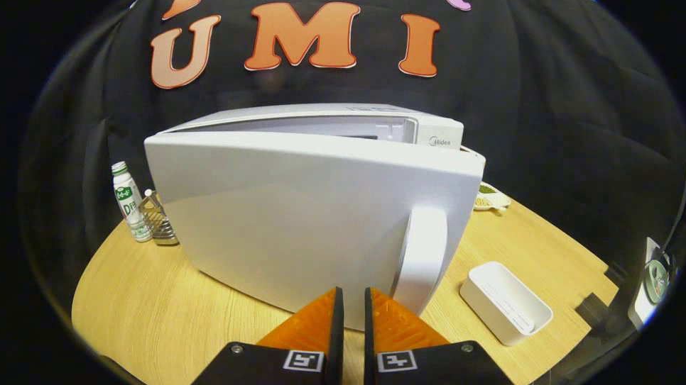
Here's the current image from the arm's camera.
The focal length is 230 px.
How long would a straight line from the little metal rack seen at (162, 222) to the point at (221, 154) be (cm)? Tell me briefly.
Close to 41.7 centimeters.

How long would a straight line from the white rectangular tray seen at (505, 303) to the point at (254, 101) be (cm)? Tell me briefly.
Close to 79.8 centimeters.

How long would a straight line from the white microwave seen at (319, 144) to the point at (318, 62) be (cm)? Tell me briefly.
Close to 62.2 centimeters.

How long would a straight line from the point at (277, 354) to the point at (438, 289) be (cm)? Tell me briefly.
Close to 30.2 centimeters.

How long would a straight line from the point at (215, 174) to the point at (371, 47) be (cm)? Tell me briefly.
Close to 68.3 centimeters.

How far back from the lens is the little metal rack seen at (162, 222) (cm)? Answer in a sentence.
It's 39.8 centimeters away.

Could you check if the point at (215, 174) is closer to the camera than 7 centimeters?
Nope

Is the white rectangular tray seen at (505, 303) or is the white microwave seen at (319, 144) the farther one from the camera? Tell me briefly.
Looks like the white rectangular tray.

